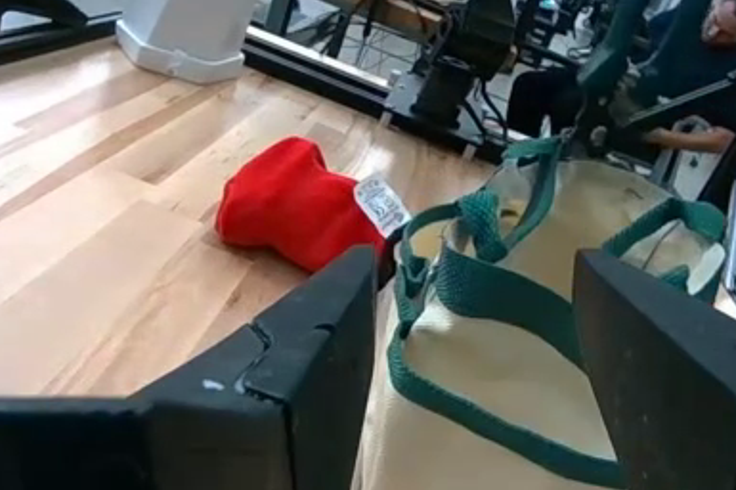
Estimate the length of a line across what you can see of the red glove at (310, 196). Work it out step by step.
Real size ≈ 7.1 cm
Endpoints: (290, 258), (322, 160)
Size in pixels = √((322 - 290)² + (258 - 160)²) = 103 px
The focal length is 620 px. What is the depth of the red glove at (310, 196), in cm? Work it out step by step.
Distance from the camera = focal length · real size / size in pixels = 620 · 7.1 / 103 = 42.7 cm
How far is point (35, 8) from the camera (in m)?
0.582
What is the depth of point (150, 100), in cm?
56.4
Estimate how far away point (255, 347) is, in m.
0.069
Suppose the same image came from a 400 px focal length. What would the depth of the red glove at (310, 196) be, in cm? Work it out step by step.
Distance from the camera = focal length · real size / size in pixels = 400 · 7.1 / 103 = 27.6 cm
